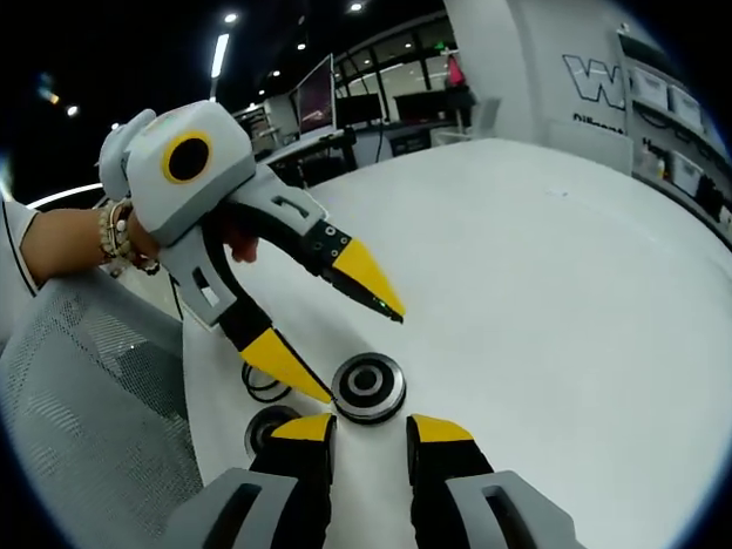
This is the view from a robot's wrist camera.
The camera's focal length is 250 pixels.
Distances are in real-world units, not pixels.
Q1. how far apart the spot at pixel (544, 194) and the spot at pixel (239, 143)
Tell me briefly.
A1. About 44.8 cm.

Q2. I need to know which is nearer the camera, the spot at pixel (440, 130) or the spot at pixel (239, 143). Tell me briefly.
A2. the spot at pixel (239, 143)

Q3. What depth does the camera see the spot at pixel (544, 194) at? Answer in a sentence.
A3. That's 33.6 cm.

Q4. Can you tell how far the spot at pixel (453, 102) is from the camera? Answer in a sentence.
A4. The camera is 185.0 cm from the spot at pixel (453, 102).

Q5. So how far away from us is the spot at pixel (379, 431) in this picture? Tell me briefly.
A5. 12.2 cm or so.

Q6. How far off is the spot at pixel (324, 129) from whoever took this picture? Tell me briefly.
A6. Approximately 62.4 cm.

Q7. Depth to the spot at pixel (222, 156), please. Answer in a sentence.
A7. Its depth is about 10.1 cm.

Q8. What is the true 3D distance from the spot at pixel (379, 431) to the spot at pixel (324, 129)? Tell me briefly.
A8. About 72.7 cm apart.

